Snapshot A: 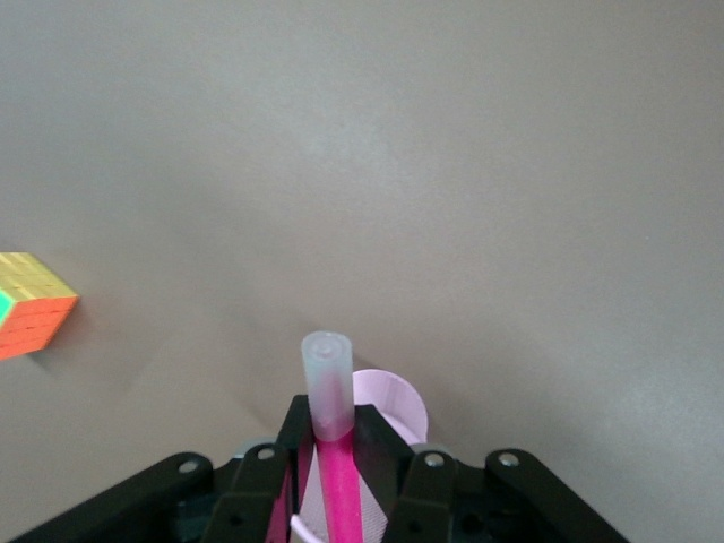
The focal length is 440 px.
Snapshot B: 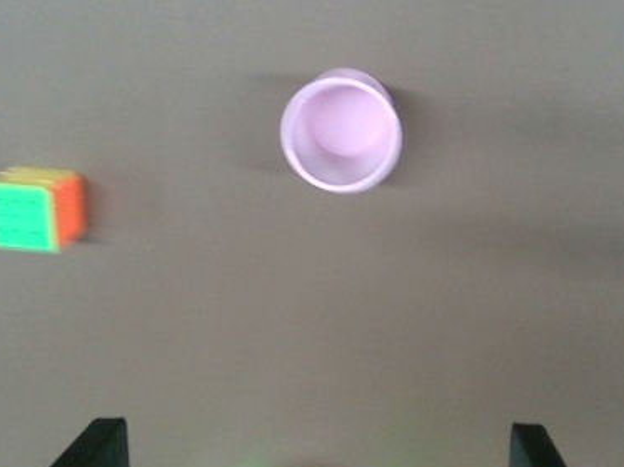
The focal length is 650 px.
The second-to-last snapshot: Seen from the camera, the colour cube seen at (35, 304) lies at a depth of 327 mm.
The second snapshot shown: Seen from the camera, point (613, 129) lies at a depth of 569 mm.
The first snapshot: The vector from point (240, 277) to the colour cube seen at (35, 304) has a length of 152 mm.
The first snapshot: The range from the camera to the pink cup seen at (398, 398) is 328 mm.
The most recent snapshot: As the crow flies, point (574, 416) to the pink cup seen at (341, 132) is 393 mm.
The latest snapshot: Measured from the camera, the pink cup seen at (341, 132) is 588 mm away.
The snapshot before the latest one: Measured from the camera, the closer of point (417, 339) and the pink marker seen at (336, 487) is the pink marker seen at (336, 487).
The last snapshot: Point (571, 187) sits 591 mm from the camera.
